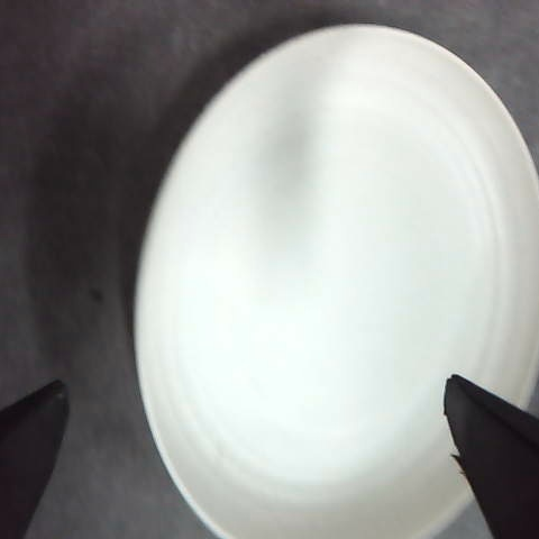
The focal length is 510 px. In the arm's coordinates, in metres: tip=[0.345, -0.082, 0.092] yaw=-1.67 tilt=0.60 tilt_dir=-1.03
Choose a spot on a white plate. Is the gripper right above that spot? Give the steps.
White plate: pixel (339, 281)
Where the gripper would land: (178, 353)
Error right in the picture: about 0.074 m
Error up in the picture: about 0.022 m
Picture right, in the arm's axes = (cos(yaw), sin(yaw)) = (cos(-1.67), sin(-1.67)) = (-0.099, -0.995)
Picture up, in the arm's axes = (-sin(yaw), cos(yaw)) = (0.995, -0.099)
Move = error right * picture right + error up * picture up = 0.074 * (-0.099, -0.995) + 0.022 * (0.995, -0.099) = (0.015, -0.076) m
New position = tip + move = (0.345, -0.082) + (0.015, -0.076) = (0.360, -0.158) m
Distance to move = sqrt(0.015^2 + (-0.076)^2) = 0.077 m
Lined up (within 0.02 m)? 0.077 >= 0.02, so no
